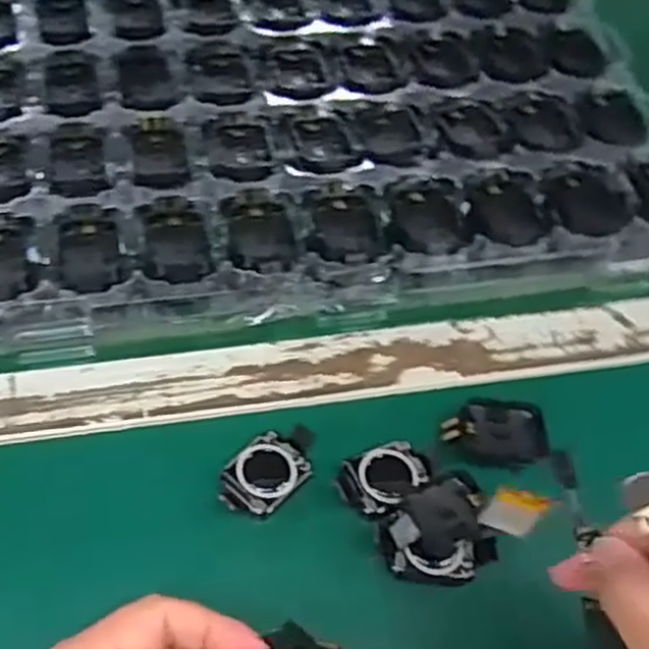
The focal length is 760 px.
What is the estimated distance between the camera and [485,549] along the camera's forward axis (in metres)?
0.349

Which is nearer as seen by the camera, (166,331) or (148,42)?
(166,331)

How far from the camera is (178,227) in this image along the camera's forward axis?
416mm

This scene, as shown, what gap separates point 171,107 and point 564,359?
26.9 cm

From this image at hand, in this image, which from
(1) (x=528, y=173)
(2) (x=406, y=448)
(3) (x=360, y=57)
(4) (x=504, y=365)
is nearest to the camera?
(2) (x=406, y=448)

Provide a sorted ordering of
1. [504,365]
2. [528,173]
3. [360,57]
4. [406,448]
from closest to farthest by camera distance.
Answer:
[406,448]
[504,365]
[528,173]
[360,57]

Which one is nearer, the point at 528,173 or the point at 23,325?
the point at 23,325

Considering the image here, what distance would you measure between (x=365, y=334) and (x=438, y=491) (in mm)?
104

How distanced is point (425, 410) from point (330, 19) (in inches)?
11.14

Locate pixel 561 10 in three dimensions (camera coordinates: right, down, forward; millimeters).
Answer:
(153, -203, 576)

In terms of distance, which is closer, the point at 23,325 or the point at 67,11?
the point at 23,325

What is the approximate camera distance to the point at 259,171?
448 millimetres

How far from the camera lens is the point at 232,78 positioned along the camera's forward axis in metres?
0.495

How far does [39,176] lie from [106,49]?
11.7 centimetres

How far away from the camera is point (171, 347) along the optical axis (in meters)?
0.412

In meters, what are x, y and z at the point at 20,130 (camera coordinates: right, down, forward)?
(-0.176, -0.109, 0.439)

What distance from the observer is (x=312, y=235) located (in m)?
0.426

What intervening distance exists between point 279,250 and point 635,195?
21.2 cm

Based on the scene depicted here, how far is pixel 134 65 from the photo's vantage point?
19.27 inches

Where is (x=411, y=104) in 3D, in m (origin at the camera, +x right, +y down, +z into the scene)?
(0.048, -0.129, 0.501)

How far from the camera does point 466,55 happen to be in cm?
53.8

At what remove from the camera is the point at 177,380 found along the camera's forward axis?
0.388 meters

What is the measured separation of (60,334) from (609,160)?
33.2cm
